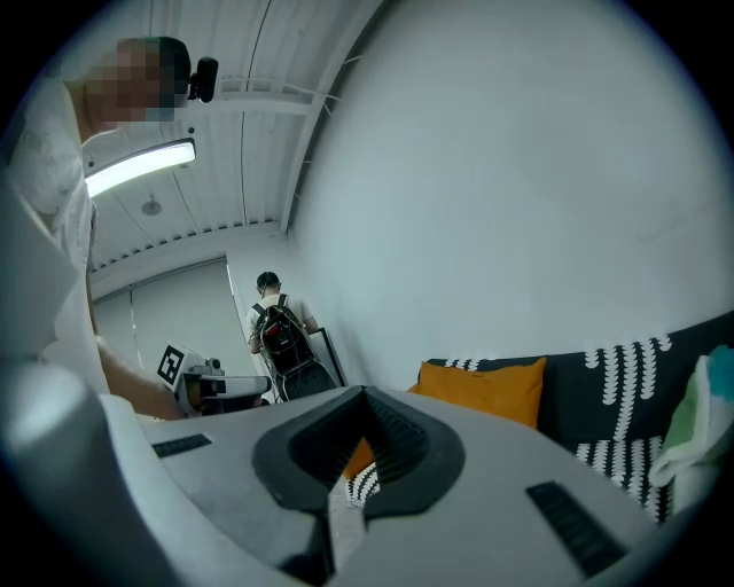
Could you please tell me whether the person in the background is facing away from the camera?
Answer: Yes, the person in the background is facing away.
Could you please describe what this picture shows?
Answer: A wide-angle view from a gripper shows a white-walled room with two people, one close by on the left and one further back facing away, and a patterned black-and-white covered seat on the right.
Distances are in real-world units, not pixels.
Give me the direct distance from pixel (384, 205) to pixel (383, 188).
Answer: 10.0 cm
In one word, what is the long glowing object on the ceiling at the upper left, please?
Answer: Light
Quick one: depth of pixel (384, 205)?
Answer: 91.6 cm
